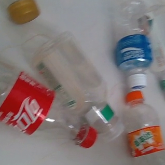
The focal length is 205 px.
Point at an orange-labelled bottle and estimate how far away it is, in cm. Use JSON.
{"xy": [145, 136], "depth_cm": 32.9}
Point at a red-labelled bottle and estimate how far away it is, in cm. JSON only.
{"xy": [23, 105], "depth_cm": 21.1}
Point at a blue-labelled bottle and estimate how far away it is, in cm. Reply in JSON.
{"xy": [134, 51], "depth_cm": 34.8}
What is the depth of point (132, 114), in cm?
35.7
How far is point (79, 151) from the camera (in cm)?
30.5
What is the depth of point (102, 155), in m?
0.33
